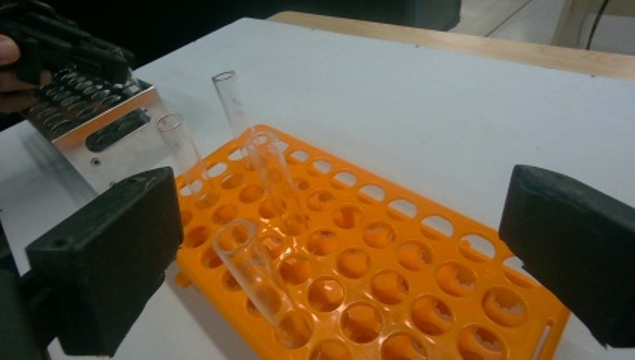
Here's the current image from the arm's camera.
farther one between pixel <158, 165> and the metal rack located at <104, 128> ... Pixel <158, 165>
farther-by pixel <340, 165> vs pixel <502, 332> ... 92 millimeters
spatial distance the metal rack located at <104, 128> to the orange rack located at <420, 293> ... 305 millimeters
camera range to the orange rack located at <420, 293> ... 155 millimeters
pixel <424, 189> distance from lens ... 264 millimeters
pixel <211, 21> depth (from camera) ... 1027 millimeters
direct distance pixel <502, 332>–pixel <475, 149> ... 186 millimeters
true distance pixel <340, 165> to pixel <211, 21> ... 1000 millimeters
